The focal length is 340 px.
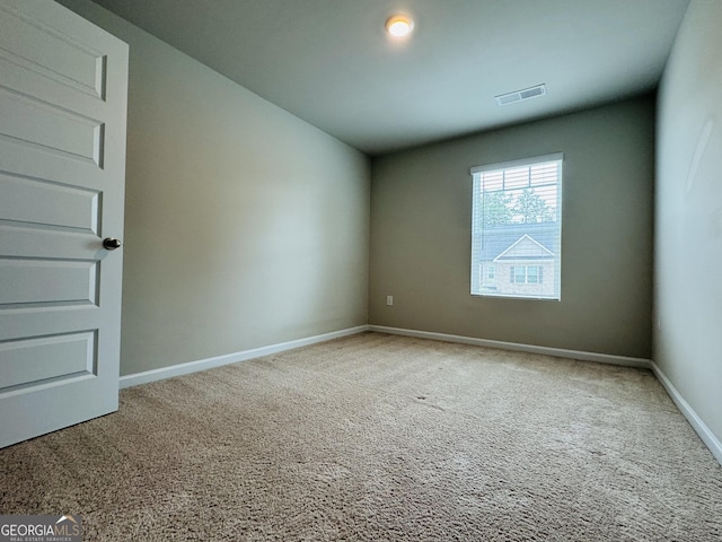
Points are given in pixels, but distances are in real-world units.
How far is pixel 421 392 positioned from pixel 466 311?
1.83 metres

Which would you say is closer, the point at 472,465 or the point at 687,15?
the point at 472,465

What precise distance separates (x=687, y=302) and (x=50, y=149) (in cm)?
350

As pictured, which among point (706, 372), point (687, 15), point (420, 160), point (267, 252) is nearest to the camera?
point (706, 372)

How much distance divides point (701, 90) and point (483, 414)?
210 centimetres

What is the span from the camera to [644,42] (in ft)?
7.65

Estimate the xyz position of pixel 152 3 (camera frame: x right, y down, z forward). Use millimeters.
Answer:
(-1275, -1634, 2088)

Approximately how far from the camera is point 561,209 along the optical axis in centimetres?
336

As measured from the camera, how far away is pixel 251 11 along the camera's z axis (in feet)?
7.00

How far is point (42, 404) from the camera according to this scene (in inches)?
63.4

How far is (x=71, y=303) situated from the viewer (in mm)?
1725

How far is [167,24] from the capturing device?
89.0 inches

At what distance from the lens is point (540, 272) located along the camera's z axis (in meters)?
3.48

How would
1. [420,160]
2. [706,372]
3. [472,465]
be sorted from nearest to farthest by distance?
[472,465], [706,372], [420,160]

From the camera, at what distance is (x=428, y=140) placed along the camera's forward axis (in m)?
4.11

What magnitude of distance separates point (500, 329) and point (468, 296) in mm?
481

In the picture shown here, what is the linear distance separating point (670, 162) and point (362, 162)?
3139 millimetres

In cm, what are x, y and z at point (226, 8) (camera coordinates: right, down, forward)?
(-84, -163, 212)

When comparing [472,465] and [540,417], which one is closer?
[472,465]

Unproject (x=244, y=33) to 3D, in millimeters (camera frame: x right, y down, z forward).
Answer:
(-797, -1621, 2326)

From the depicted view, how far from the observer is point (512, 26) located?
2199 millimetres

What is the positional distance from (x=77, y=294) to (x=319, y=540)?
5.44 ft

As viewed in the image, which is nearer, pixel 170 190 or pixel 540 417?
pixel 540 417
